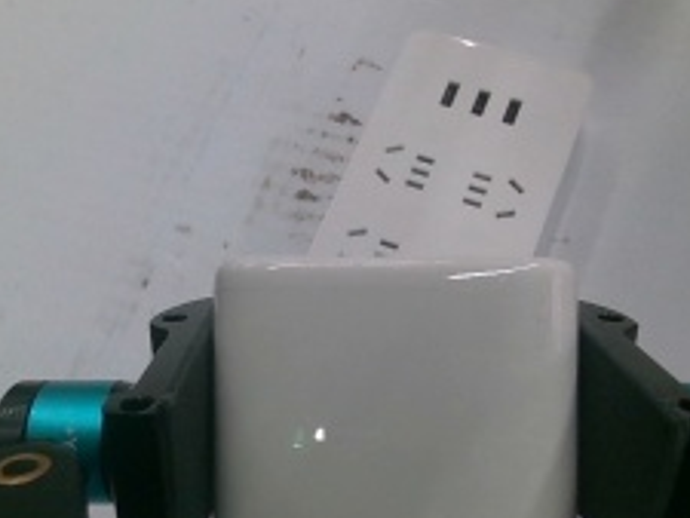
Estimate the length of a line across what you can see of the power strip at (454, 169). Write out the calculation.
Actual size ≈ 8.5 cm
Opposite edges: (363, 134), (549, 206)
Size in pixels = √((549 - 363)² + (206 - 134)²) = 199 px
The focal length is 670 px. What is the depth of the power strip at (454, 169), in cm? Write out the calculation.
Distance from the camera = focal length · actual size / size in pixels = 670 · 8.5 / 199 = 28.6 cm
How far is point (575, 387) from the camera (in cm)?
9.6
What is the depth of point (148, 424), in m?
0.076
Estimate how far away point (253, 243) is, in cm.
31.3
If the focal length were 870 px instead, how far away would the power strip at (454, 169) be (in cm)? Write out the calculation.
Distance from the camera = focal length · actual size / size in pixels = 870 · 8.5 / 199 = 37.2 cm
